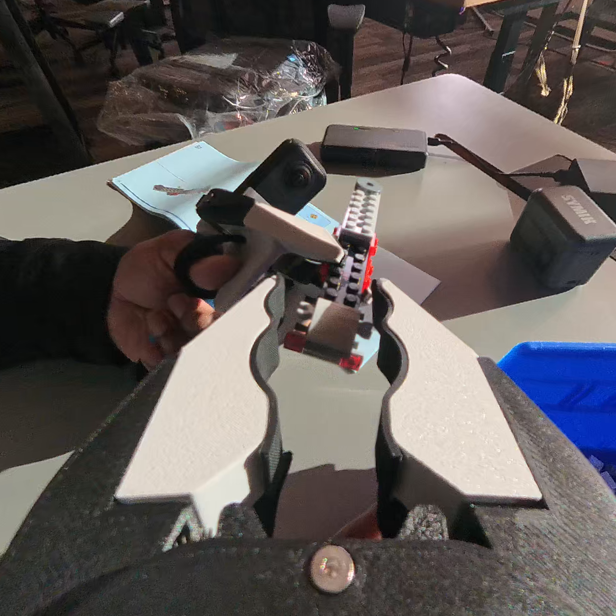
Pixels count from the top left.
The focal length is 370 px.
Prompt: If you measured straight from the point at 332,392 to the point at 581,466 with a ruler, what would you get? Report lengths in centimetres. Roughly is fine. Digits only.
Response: 21

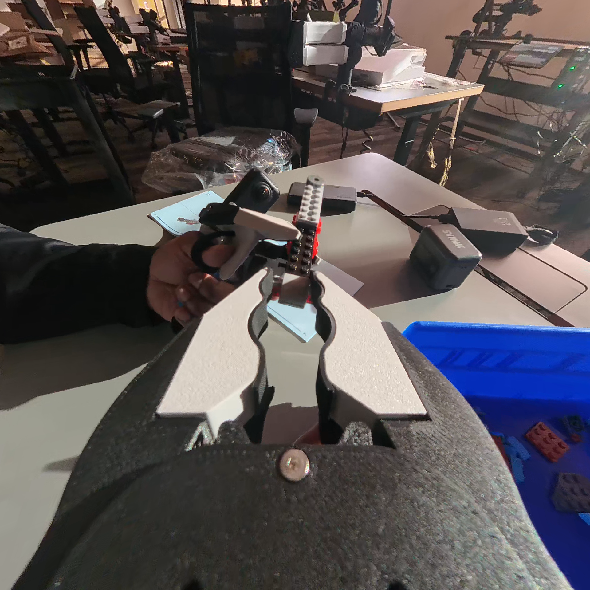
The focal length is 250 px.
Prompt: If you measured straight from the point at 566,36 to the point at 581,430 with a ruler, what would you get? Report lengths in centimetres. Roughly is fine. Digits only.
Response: 386

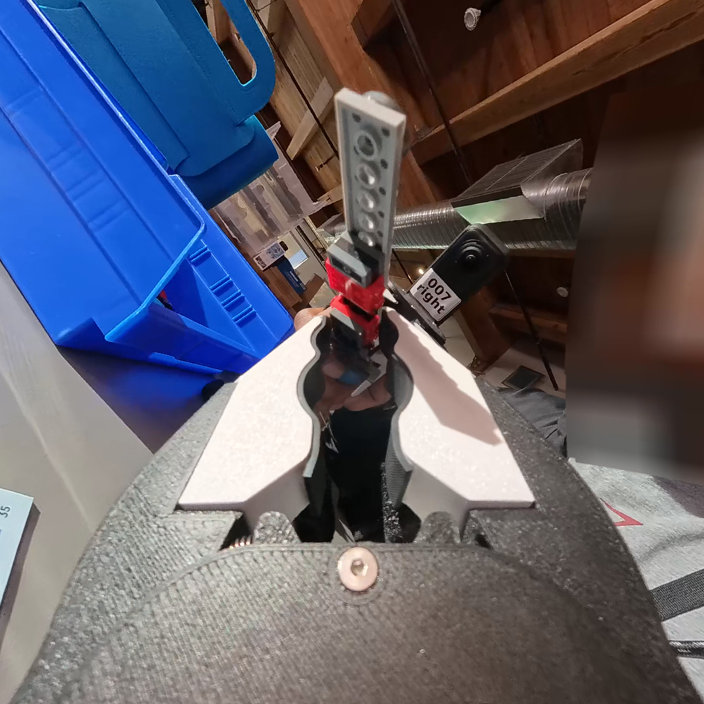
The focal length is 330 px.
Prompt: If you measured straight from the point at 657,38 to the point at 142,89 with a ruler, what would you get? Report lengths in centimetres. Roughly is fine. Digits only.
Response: 239

